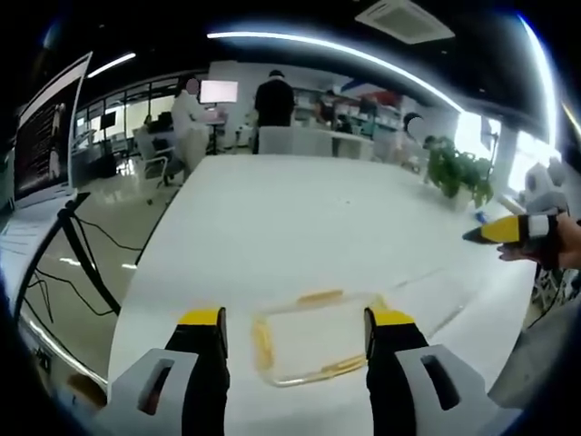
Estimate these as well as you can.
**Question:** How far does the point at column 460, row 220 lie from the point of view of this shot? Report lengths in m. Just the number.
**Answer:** 0.555

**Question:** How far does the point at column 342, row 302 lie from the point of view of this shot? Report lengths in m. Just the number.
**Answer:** 0.256

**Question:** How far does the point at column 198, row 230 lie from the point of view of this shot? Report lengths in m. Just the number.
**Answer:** 0.373

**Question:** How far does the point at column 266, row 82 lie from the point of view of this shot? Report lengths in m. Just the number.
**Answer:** 1.710

